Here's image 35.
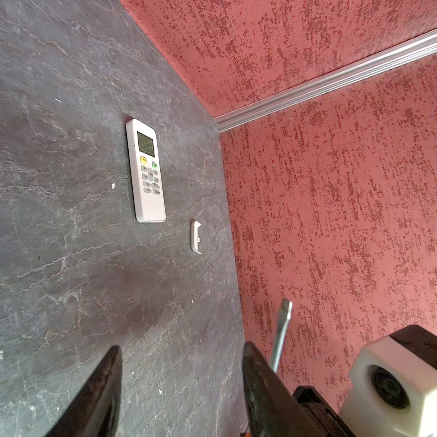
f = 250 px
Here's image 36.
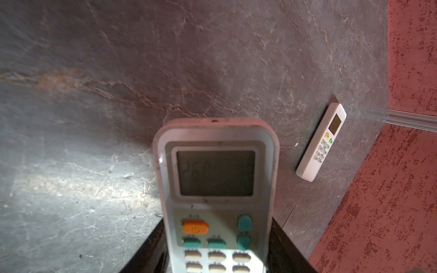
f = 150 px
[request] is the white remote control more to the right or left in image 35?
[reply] left
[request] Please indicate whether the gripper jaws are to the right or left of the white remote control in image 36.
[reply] left
